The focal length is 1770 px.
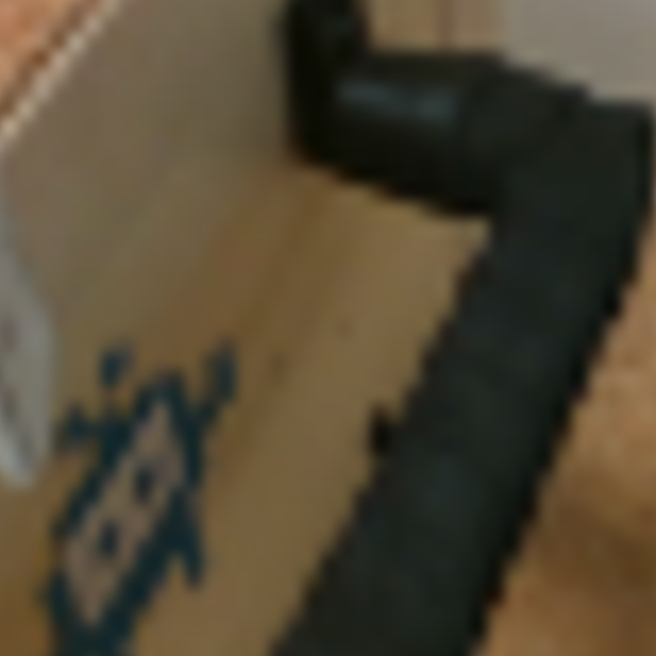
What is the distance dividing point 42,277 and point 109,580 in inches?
2.97

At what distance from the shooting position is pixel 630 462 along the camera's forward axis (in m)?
0.485

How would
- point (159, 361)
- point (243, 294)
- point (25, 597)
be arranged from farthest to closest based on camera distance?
point (243, 294) > point (159, 361) > point (25, 597)

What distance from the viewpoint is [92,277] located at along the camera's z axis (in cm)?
29.5

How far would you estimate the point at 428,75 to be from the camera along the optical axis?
1.150 feet

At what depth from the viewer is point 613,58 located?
0.553 metres

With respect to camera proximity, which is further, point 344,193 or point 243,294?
point 344,193

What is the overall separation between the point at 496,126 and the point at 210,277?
0.062m

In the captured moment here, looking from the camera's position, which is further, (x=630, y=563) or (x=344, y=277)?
(x=630, y=563)

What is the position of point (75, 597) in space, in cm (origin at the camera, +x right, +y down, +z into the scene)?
(-4.5, 4.8, 31.9)

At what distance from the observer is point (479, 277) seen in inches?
12.50

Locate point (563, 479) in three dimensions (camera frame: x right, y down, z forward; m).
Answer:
(0.065, 0.042, 0.483)

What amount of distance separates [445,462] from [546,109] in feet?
0.283

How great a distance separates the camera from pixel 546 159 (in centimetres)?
33.4

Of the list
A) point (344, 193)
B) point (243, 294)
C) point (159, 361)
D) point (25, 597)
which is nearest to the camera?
point (25, 597)

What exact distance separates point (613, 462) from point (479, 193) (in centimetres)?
15.8

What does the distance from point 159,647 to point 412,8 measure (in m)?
0.157

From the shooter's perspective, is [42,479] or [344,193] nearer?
[42,479]

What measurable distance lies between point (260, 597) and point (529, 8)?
0.760 feet

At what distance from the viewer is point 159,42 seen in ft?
0.975

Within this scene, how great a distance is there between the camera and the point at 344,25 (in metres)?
0.350

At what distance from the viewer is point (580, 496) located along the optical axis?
47.9cm

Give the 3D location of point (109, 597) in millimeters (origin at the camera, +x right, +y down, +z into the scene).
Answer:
(-40, 50, 332)
